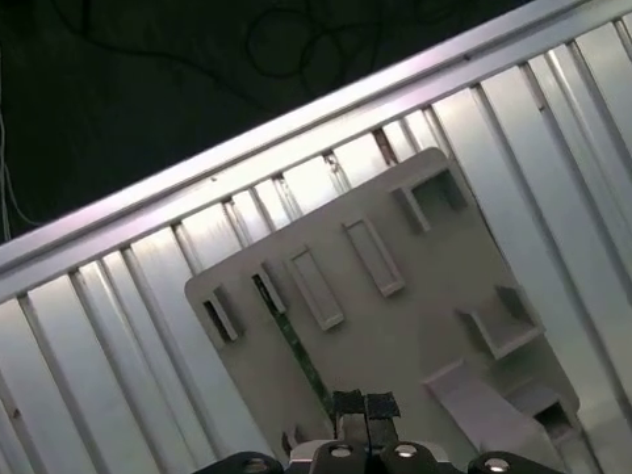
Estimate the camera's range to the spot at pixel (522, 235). Roughly 37.2cm
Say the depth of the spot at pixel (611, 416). Roughly 37.3cm
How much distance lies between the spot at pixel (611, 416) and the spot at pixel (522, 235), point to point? Roughly 14.7cm
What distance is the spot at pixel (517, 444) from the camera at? Roughly 22.9cm
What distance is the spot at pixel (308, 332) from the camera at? Roughly 36.4cm
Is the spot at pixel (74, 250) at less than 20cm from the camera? No
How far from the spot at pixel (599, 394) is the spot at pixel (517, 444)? Roughly 18.7cm
